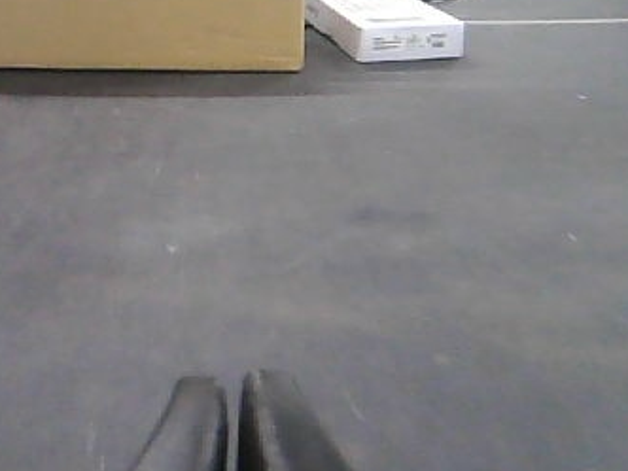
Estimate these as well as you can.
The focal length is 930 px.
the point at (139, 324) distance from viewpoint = 529mm
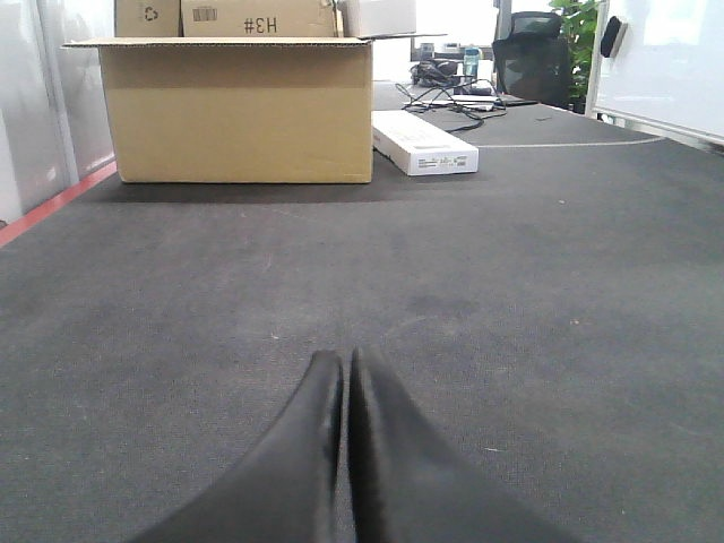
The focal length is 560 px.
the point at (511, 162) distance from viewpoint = 1168mm
